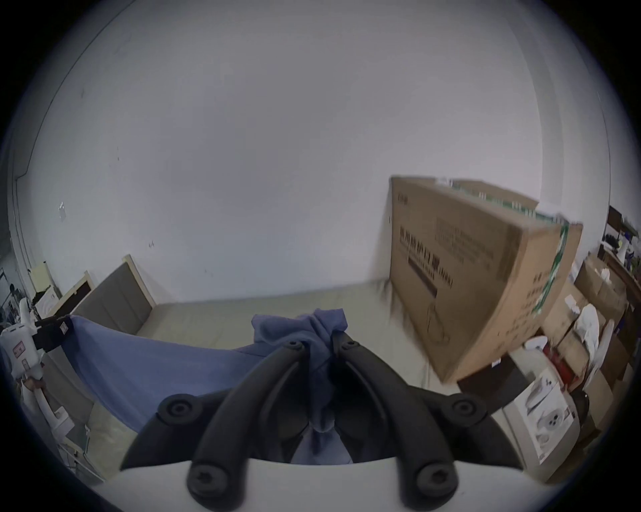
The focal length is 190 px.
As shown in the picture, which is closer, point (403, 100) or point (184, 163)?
point (403, 100)

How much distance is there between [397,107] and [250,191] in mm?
700

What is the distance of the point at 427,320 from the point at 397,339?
0.131 metres

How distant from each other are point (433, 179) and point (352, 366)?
852 millimetres

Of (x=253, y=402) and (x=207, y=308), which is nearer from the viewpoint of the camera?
(x=253, y=402)

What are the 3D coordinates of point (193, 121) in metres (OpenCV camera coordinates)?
(-0.532, -0.566, 0.543)

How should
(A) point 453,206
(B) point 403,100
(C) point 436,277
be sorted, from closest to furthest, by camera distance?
(A) point 453,206 → (C) point 436,277 → (B) point 403,100

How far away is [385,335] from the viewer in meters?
0.629

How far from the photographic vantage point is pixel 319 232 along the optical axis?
816mm

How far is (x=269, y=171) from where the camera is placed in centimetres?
68.4

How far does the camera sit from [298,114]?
585 mm

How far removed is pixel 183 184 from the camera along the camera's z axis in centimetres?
66.5

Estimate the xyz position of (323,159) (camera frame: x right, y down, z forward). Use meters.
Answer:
(0.012, -0.376, 0.675)

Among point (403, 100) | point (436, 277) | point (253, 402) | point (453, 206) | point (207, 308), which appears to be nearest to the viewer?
point (253, 402)

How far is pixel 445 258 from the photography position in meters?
0.435

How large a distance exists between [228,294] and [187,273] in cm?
25.9

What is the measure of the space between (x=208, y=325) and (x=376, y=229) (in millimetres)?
906

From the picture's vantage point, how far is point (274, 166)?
0.677 metres

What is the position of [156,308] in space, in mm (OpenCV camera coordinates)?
(-1060, 336, 895)

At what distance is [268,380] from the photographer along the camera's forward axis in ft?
0.205

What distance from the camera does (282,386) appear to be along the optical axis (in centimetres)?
6.2

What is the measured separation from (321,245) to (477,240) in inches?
24.72

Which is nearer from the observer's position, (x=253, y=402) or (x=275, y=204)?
(x=253, y=402)
